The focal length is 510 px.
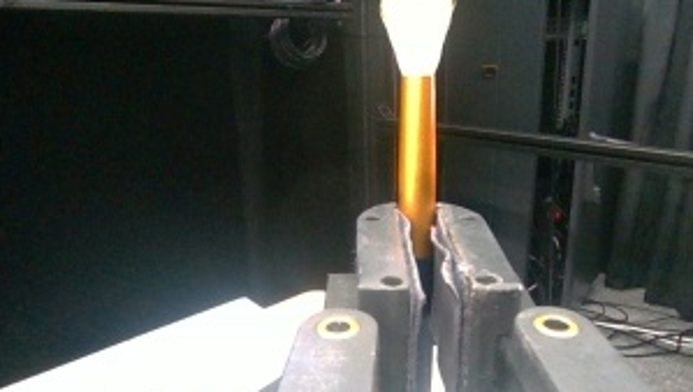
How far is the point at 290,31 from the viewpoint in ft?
4.277

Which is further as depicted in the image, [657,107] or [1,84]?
[657,107]

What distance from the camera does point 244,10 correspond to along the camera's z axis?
3.647ft

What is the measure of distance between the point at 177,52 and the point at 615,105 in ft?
4.320

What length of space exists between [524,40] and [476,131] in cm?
35.8

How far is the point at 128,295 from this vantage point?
45.34 inches

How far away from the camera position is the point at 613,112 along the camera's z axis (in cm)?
158.6

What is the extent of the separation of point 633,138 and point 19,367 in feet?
6.238

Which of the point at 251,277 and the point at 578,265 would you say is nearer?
the point at 251,277

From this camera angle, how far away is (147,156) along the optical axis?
3.709 ft

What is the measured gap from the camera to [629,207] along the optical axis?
1826 mm

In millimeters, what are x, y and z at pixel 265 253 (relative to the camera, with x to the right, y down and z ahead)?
(-219, 160, 1387)

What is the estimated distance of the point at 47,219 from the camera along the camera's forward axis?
1017 millimetres

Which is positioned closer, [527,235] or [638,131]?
[527,235]

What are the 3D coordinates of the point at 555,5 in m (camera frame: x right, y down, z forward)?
(0.533, -0.484, 1.271)

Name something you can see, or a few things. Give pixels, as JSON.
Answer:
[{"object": "brush", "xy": [416, 112]}]

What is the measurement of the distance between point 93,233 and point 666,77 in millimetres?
1791

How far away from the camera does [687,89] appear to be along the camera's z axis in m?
1.605
